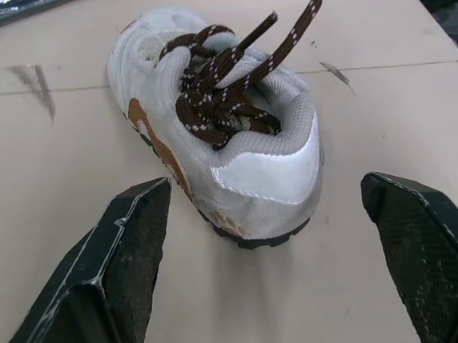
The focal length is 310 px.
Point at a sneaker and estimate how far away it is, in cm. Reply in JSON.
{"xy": [224, 114], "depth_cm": 11.5}
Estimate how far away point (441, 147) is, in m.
0.170
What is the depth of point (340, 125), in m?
0.178
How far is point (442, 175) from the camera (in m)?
0.159
